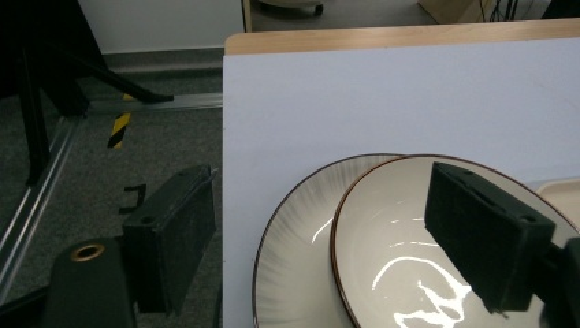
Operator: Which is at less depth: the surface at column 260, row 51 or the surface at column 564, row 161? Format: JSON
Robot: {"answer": "surface at column 564, row 161"}
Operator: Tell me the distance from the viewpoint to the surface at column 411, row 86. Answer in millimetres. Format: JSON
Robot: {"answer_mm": 321}
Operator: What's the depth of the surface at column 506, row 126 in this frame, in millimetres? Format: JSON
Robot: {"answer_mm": 285}
